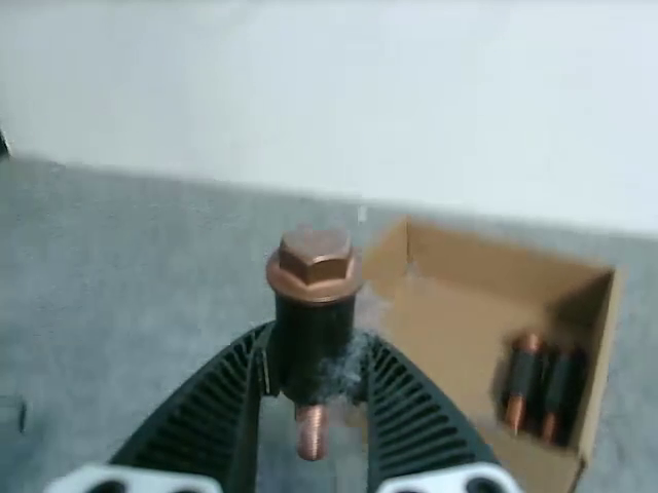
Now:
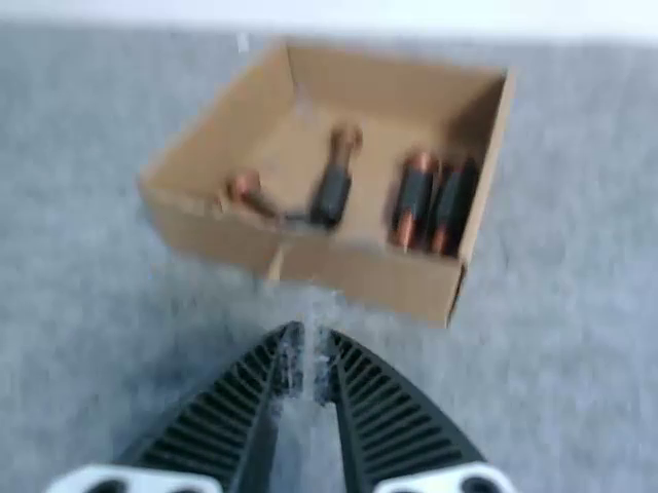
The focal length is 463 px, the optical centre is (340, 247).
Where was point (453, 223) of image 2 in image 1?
[564, 410]
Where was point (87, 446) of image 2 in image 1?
out of view
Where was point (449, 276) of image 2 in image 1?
[566, 469]
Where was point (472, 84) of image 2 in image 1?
[580, 277]
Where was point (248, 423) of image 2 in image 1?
on the gripper
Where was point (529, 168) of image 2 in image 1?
[640, 363]
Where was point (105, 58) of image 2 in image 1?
[251, 216]
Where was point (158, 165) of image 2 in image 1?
hidden
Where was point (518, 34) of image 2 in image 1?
[620, 230]
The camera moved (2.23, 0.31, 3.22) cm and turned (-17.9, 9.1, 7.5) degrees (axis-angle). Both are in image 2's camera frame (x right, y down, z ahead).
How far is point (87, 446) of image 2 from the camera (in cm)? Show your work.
Match in image 1: out of view, so can't triangulate
Depth by eye ≈ 18.4 cm
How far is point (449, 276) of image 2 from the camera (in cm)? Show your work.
Match in image 1: (566, 469)
Lens distortion: small
With the camera's turn undone = (566, 469) rotated by (17.9, -9.1, -7.5) degrees = (481, 280)
Shift in x = 481 - 449 = 32 px
Pixels from centre = 481 - 340 = 141 px
Depth = (focal length · move right - pixels from centre · move ahead) / shift = (463 · 2.23 - 141 · 3.22) / 32 = (1032.49 - 454.02) / 32 = 578.47 / 32 = 18.1 cm
